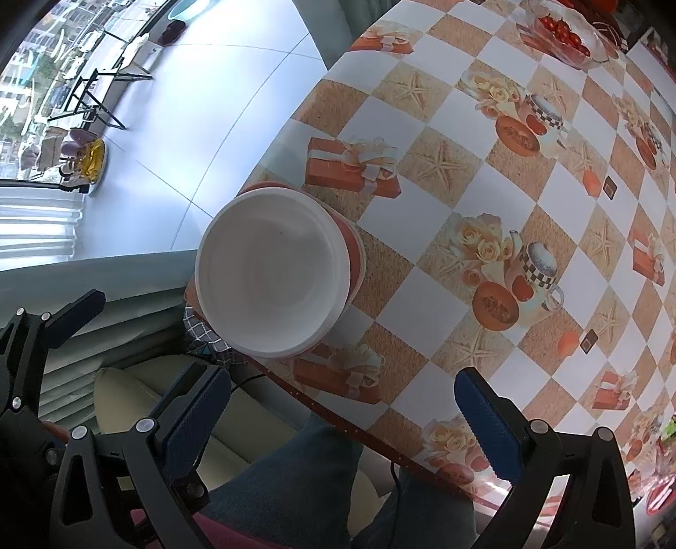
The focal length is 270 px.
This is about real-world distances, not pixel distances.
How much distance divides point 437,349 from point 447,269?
0.07m

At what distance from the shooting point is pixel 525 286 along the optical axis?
19.9 centimetres

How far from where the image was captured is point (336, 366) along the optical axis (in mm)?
242

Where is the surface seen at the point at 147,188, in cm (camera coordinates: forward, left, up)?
(99.4, 88.0, 41.2)

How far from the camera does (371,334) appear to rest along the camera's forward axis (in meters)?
0.23

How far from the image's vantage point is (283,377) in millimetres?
255

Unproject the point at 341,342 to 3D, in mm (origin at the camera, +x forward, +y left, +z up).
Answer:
(240, -3, -61)

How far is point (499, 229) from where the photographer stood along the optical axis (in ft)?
0.67

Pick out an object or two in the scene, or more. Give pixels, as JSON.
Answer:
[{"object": "orange-red rims", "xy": [354, 249]}]

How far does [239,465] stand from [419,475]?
49.0cm

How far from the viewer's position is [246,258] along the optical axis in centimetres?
22.3

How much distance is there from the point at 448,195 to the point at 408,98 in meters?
0.10

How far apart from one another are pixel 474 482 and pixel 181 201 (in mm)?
1194

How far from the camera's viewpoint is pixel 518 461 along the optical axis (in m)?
0.05

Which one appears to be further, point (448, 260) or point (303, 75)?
point (303, 75)

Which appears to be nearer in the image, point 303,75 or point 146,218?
point 303,75

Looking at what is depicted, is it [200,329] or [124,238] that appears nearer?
[200,329]

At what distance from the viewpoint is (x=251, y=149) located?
0.85 meters
